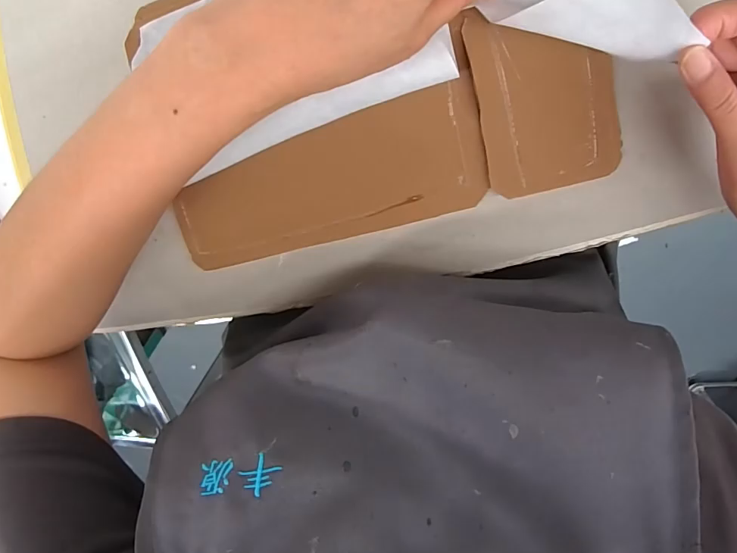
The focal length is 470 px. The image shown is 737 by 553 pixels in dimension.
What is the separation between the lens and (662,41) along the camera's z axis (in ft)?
0.469

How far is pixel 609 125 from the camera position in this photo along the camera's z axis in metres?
0.216

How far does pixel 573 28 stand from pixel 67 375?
0.282m

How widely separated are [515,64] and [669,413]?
174mm

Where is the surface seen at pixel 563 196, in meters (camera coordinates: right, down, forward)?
(0.106, -0.041, 0.236)

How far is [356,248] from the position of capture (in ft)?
0.827

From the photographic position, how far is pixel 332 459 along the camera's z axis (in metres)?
0.172

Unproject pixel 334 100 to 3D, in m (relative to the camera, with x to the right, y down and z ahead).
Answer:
(-0.016, -0.078, 0.198)

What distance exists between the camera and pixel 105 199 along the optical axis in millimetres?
152

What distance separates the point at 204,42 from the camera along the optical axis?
0.139m

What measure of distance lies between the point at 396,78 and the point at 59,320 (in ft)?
0.614

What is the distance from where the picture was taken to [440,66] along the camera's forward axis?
0.188 metres

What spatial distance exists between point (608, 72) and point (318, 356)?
20.2 centimetres

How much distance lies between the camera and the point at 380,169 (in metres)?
0.229

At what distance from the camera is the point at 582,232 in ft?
0.812

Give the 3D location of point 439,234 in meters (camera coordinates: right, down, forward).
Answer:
(0.038, -0.022, 0.247)
